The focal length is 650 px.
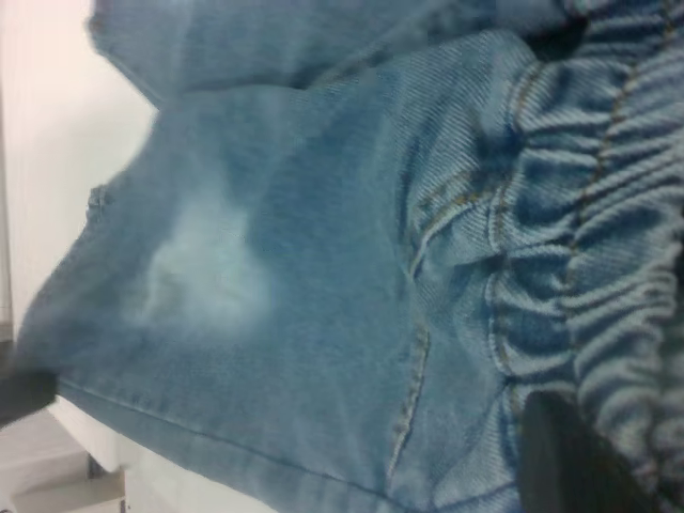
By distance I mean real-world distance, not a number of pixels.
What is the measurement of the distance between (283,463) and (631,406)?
220 millimetres

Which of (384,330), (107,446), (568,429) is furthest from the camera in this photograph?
(107,446)

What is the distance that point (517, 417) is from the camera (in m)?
0.112

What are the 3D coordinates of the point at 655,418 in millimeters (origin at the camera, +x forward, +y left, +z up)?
(105, -51, -25)

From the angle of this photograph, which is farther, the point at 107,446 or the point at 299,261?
the point at 107,446

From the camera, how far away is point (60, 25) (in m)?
0.615

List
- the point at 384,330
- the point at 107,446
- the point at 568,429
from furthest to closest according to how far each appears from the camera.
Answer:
1. the point at 107,446
2. the point at 384,330
3. the point at 568,429

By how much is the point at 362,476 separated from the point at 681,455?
190 mm

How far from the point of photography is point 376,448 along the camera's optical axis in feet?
0.871

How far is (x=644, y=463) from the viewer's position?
0.107m

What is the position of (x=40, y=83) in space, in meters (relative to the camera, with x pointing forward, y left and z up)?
(0.689, 0.311, 0.187)

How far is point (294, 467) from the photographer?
0.989 feet

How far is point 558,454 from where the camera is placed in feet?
0.314

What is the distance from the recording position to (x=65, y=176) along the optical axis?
2.103 feet

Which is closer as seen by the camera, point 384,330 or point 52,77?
point 384,330

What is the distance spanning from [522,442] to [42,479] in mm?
3542

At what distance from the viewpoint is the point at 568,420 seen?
0.107 meters

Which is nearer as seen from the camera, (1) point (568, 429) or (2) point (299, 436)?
(1) point (568, 429)

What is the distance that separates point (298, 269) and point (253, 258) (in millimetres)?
35

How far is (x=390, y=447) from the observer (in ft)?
0.845

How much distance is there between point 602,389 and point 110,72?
0.486m

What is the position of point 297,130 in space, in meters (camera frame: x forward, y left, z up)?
(0.302, 0.018, 0.061)

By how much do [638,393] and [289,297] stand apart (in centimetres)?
21.6
